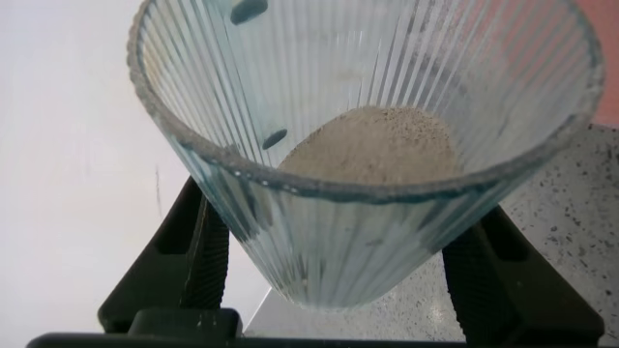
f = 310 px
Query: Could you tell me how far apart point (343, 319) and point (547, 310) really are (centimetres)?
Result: roughly 41.9 centimetres
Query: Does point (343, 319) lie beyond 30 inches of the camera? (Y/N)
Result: N
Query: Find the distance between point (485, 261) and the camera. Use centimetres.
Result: roughly 7.8 centimetres
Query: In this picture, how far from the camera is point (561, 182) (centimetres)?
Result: roughly 18.4 centimetres
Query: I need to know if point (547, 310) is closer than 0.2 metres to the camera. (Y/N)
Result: Y
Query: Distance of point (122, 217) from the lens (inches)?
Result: roughly 14.1 inches
